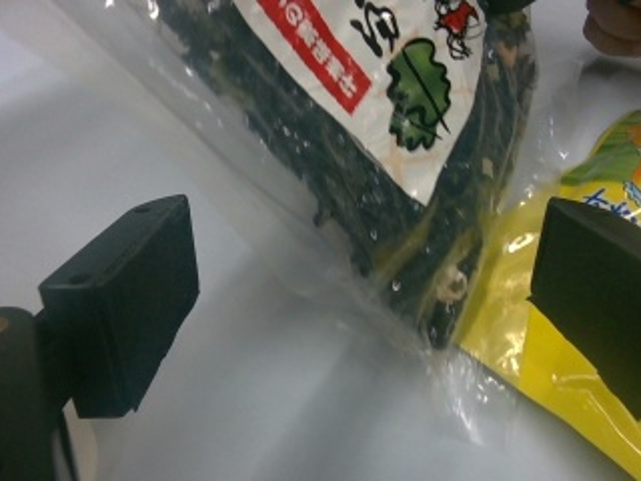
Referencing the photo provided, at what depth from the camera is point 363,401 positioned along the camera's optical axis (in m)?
0.150

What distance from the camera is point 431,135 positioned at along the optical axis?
5.49 inches

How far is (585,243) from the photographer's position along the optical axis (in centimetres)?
8.2

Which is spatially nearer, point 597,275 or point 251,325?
point 597,275

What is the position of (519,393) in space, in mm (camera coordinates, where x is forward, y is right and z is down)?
(154, 72, 55)

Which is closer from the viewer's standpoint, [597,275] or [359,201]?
[597,275]

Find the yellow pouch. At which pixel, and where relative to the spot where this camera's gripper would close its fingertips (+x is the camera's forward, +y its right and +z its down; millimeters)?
(505, 319), offset (47, 58, 33)

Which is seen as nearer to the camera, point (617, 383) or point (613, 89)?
point (617, 383)

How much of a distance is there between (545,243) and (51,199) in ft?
0.642

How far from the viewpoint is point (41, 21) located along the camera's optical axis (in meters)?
0.274

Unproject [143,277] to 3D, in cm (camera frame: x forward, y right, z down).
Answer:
(8.0, -3.2, 0.7)

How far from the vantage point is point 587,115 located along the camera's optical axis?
0.826 ft

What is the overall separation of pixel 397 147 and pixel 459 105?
0.102ft

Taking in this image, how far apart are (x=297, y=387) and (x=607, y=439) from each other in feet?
0.330

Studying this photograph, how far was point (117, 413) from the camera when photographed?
0.074 m

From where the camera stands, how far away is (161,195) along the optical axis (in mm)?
198

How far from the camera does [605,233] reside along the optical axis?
7.8 cm

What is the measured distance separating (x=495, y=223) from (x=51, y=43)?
10.61 inches
